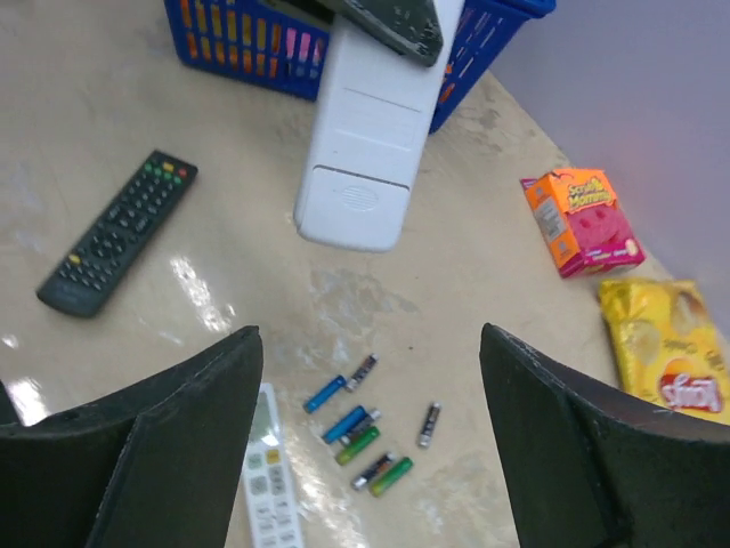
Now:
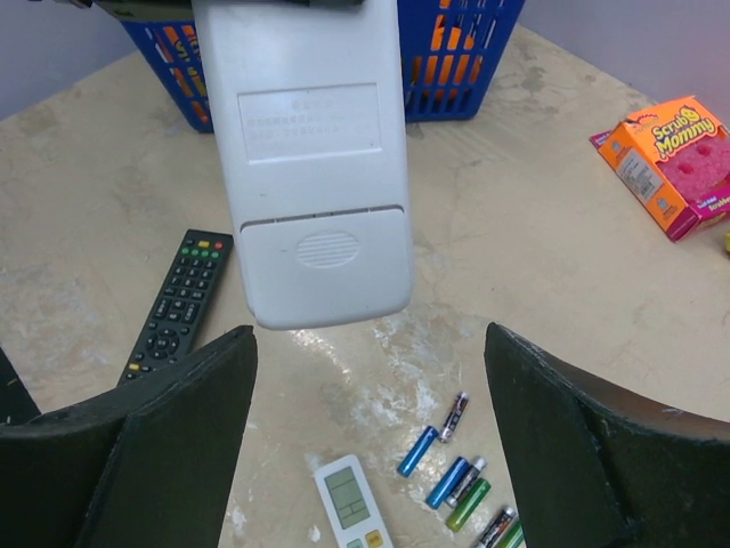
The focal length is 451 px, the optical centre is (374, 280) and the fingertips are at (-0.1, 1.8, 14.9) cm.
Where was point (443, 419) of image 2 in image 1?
[352, 372]
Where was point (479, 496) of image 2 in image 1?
[369, 440]
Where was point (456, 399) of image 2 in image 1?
[367, 358]
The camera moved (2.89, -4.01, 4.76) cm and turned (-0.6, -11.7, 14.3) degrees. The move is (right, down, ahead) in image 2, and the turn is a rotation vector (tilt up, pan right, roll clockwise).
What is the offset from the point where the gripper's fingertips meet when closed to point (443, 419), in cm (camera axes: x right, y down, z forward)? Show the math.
Match in image 1: (352, 372)
Lens distortion: small
Corrected for the turn = (352, 372) rotated by (0.6, 11.7, -14.3) degrees = (467, 360)
Shift in y = 360 - 419 = -59 px
Pixels from centre = 360 - 280 = 80 px
Depth = (focal length * move down - pixels from centre * move ahead) / shift = (451 * (-4.01) - 80 * 4.76) / (-59) = (-1808.51 - 380.8) / (-59) = -2189.31 / (-59) = 37.1 cm
Right of the camera = (x - centre x) * depth / focal length = (443 - 374) * 37.1 / 451 = 5.7 cm
Down from the camera = (y - centre y) * depth / focal length = (419 - 280) * 37.1 / 451 = 11.4 cm
From the fingertips = (right, down, depth) - fingertips = (5.7, 11.4, 37.1) - (-0.1, 1.8, 14.9) = (5.8, 9.6, 22.2) cm
Between the fingers? no
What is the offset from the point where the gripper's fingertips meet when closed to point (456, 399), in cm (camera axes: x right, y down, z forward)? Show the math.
Match in image 1: (367, 358)
Lens distortion: small
Corrected for the turn = (367, 358) rotated by (0.6, 11.7, -14.3) degrees = (479, 343)
Shift in y = 343 - 399 = -56 px
Pixels from centre = 343 - 280 = 63 px
Depth = (focal length * move down - pixels from centre * move ahead) / shift = (451 * (-4.01) - 63 * 4.76) / (-56) = (-1808.51 - 299.88) / (-56) = -2108.39 / (-56) = 37.6 cm
Right of the camera ~ 7.0 cm
Down from the camera ~ 9.9 cm
From the fingertips = (right, down, depth) - fingertips = (7.0, 9.9, 37.6) - (-0.1, 1.8, 14.9) = (7.1, 8.1, 22.7) cm
Between the fingers? no
